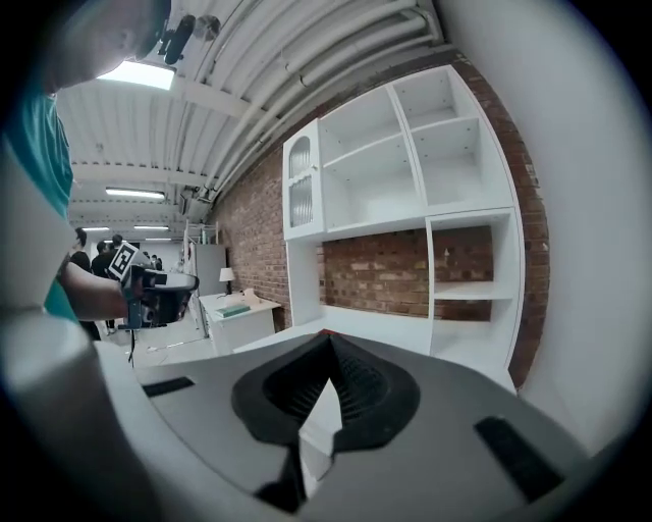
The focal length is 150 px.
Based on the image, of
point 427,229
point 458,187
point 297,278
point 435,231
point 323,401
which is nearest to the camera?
point 323,401

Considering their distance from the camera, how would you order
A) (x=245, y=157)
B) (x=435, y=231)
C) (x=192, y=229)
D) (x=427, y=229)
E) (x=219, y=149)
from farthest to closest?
(x=192, y=229) → (x=219, y=149) → (x=245, y=157) → (x=435, y=231) → (x=427, y=229)

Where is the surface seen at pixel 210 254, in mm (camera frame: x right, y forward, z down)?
(-1920, 2144, -121)

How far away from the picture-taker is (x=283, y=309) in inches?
56.97

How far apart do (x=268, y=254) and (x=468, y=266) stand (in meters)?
1.630

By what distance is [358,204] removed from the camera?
0.822 meters

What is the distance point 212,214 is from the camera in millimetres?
3298

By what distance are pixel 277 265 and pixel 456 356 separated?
1.471m

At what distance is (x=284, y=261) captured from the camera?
54.95 inches

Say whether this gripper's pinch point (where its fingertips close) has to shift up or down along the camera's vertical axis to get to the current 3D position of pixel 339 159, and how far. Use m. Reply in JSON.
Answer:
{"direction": "up", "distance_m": 0.509}

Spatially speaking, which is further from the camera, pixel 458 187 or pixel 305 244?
pixel 305 244

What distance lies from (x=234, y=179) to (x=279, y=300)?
7.281ft

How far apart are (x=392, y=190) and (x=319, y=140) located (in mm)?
451

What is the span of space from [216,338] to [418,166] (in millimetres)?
2305

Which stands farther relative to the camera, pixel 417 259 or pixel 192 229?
pixel 192 229

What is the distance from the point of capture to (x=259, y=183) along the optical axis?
5.513 ft

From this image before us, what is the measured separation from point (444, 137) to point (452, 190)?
0.229 meters

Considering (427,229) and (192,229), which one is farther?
(192,229)

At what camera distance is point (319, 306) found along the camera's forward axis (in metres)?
1.038

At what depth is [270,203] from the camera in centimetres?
151.9

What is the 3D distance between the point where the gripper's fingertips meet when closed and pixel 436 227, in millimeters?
640

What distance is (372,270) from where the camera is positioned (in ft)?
2.876

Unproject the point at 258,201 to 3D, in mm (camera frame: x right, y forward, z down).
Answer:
(-846, 1688, -726)

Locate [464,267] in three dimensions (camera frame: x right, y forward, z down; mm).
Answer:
(627, 581, 27)

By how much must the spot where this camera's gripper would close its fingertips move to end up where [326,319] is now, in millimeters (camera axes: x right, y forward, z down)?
(-8, 853, 320)

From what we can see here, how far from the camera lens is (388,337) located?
2.154ft

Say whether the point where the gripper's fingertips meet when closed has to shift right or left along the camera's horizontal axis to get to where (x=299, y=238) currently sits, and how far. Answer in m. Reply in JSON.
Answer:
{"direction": "left", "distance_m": 0.151}
